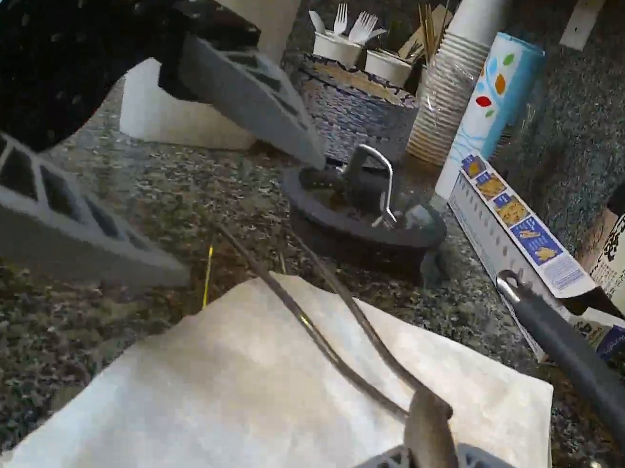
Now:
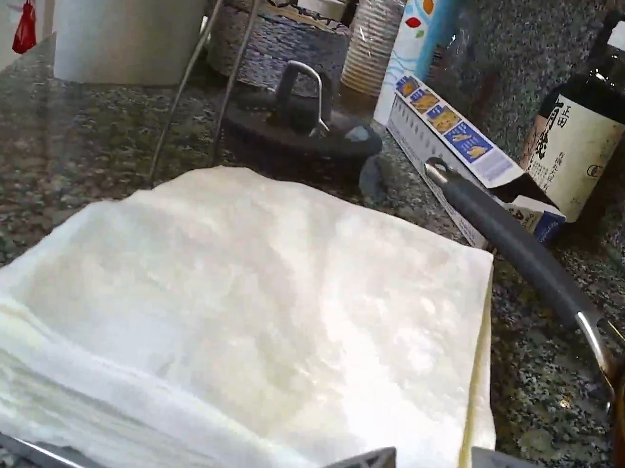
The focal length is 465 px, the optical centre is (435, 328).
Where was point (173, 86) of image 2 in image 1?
[241, 151]
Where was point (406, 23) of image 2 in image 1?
[476, 101]
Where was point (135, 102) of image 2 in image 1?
[201, 168]
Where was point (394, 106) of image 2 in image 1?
[458, 183]
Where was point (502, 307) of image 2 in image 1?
[564, 429]
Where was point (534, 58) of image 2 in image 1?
[602, 141]
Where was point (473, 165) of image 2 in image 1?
[541, 268]
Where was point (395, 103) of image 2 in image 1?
[459, 180]
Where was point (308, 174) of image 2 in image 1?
[370, 258]
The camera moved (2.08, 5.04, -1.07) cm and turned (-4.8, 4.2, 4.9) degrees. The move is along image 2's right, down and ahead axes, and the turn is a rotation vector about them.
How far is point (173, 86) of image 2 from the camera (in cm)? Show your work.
In image 1: (241, 151)
Lens distortion: too large to triangulate
Estimated depth ~ 47.4 cm
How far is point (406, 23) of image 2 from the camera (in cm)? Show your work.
In image 1: (476, 101)
Lens distortion: too large to triangulate
Estimated depth ~ 54.6 cm
